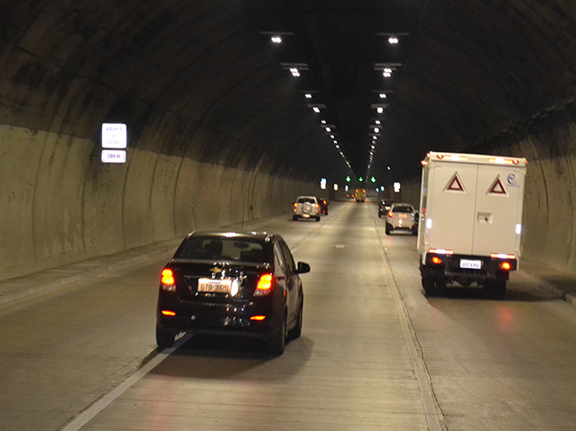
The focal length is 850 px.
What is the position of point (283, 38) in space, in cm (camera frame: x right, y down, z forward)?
(-14, -497, 2384)

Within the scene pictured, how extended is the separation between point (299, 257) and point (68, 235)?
8.30 m

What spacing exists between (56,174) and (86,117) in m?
1.64

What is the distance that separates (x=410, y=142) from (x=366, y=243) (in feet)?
63.0

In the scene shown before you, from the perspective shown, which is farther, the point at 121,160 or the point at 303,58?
the point at 303,58

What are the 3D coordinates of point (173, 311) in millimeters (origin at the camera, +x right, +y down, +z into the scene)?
(-1411, 1182, 10651)

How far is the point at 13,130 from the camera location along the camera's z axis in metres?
17.3

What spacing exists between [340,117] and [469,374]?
36546 millimetres

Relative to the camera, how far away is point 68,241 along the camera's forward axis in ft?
70.3

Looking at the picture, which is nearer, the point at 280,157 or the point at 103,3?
the point at 103,3

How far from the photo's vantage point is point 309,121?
4969 cm

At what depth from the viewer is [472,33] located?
67.1 feet

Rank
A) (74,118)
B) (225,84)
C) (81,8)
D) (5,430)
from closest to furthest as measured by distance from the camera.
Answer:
(5,430) < (81,8) < (74,118) < (225,84)

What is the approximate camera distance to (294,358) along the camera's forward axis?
10932 millimetres

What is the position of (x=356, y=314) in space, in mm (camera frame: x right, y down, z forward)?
(1208, 1758, 15118)

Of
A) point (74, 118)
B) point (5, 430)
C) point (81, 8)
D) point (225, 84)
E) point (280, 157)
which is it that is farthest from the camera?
point (280, 157)

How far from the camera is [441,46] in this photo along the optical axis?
2355 cm

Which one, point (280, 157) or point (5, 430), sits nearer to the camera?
point (5, 430)

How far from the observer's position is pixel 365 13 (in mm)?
19934

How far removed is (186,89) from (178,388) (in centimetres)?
1817

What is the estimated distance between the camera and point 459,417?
811 centimetres

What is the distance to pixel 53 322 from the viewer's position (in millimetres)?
13404

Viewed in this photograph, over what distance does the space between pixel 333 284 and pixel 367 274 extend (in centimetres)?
293
